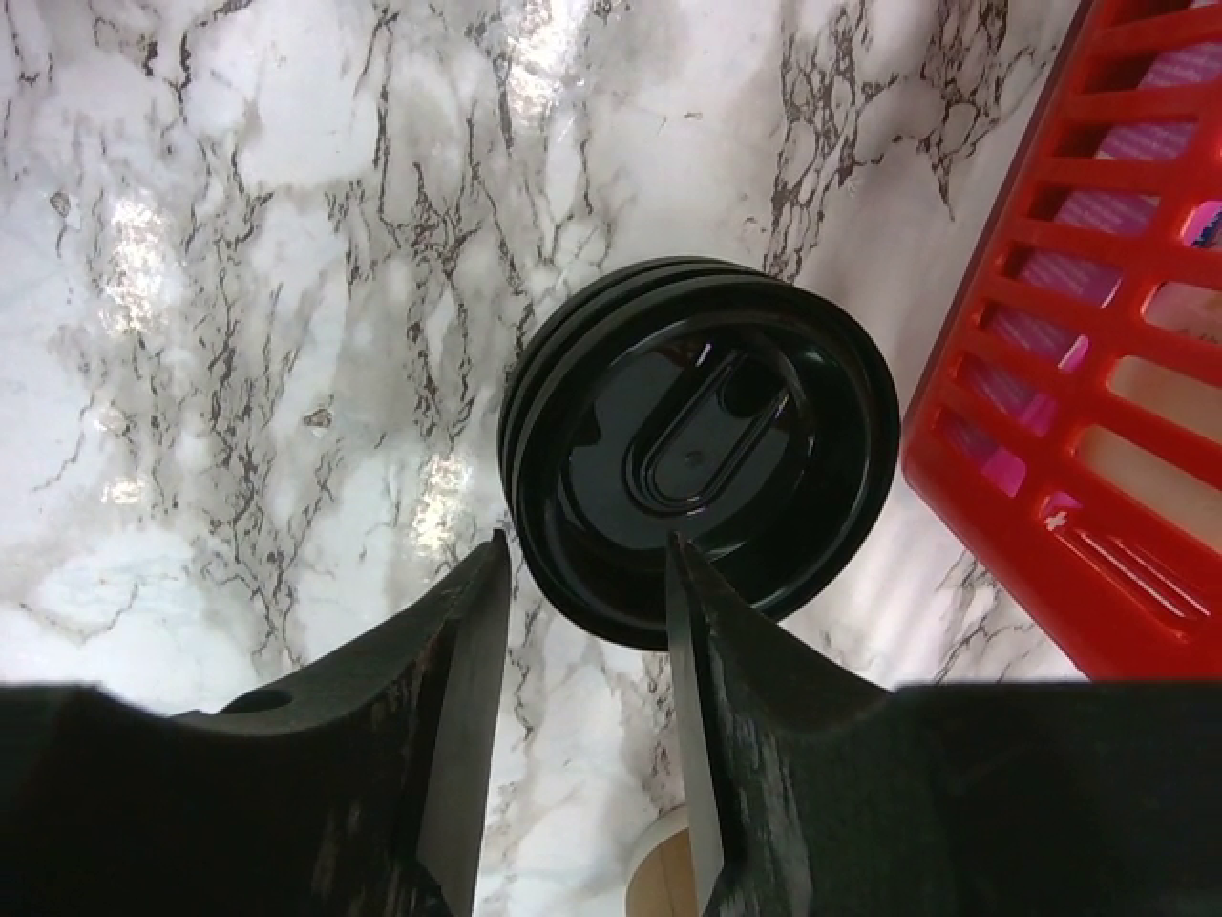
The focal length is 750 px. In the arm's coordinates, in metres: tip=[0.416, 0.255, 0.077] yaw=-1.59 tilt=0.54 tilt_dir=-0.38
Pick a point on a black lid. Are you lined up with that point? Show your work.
Black lid: at (707, 402)
Where the gripper would land: (571, 522)
Offset right in the picture ≈ 0.035 m
Offset up in the picture ≈ 0.023 m
Picture right, in the arm's axes = (cos(yaw), sin(yaw)) = (cos(-1.59), sin(-1.59)) = (-0.019, -1.000)
Picture up, in the arm's axes = (-sin(yaw), cos(yaw)) = (1.000, -0.019)
Move = offset right × picture right + offset up × picture up = 0.035 × (-0.019, -1.000) + 0.023 × (1.000, -0.019) = (0.022, -0.035) m
New position = tip + move = (0.416, 0.255) + (0.022, -0.035) = (0.438, 0.220) m
Distance to move = √(0.022² + (-0.035)²) = 0.041 m
Lined up (within 0.02 m)? 0.041 ≥ 0.02, so no
